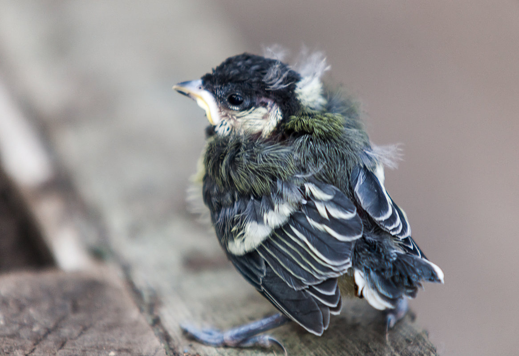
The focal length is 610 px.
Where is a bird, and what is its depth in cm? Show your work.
Location: (300, 198)
Edge pixels: (237, 55), (387, 326)
Apparent span = √((387 − 237)² + (326 − 55)²) = 310 px
Real span ≈ 8.0 cm
Distance from the camera = focal length × real span ÷ apparent span = 610 × 8.0 ÷ 310 = 15.7 cm
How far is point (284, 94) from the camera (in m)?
0.17
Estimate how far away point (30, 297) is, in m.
0.16
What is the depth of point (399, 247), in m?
0.15
